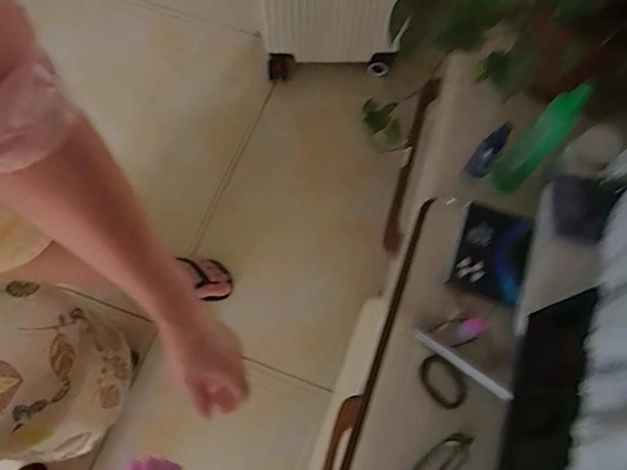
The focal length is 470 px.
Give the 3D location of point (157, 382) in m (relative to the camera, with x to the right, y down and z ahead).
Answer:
(-0.326, 0.308, 0.977)

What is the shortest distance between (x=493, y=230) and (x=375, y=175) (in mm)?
617

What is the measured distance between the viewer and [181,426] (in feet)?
3.114

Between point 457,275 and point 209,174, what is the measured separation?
1.044 metres

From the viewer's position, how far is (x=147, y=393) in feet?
3.178

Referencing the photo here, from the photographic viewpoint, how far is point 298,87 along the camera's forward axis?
49.51 inches

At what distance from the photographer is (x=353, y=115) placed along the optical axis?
1194mm

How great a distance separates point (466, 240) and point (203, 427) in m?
0.682

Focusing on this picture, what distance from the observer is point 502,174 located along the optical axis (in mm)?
625

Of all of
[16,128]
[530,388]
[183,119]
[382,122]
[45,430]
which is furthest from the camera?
[183,119]

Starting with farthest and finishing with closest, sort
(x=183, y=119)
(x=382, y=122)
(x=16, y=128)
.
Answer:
(x=183, y=119) → (x=382, y=122) → (x=16, y=128)

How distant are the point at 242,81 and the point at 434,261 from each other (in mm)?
983

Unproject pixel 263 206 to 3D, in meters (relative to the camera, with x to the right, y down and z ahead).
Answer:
(-0.148, -0.084, 1.379)

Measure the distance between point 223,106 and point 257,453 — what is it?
37.32 inches

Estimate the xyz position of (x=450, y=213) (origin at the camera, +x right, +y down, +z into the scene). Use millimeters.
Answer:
(166, -26, 567)

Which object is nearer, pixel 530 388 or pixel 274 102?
pixel 530 388

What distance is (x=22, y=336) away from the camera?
2.366ft

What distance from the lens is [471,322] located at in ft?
1.641

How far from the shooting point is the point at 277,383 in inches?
37.39

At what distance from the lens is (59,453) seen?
0.754m

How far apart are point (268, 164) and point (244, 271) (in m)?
0.320

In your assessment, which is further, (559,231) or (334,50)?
(334,50)
